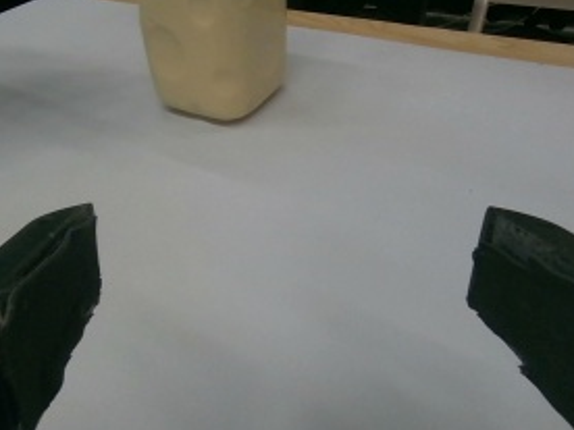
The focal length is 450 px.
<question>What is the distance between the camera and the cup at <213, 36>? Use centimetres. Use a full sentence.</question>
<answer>The camera is separated from the cup at <213, 36> by 26.9 centimetres.</answer>
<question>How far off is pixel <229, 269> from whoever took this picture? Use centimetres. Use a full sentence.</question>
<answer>Pixel <229, 269> appears at a camera distance of 22.1 centimetres.</answer>
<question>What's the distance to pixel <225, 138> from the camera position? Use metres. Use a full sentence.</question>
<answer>Relative to the camera, pixel <225, 138> sits at a depth of 0.306 metres.</answer>
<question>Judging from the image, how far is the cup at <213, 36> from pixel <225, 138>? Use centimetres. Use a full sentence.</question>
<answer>The estimated distance from pixel <225, 138> to the cup at <213, 36> is 6.7 centimetres.</answer>
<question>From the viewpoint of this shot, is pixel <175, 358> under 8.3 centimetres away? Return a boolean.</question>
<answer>False</answer>
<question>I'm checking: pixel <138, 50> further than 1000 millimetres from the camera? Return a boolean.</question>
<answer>False</answer>
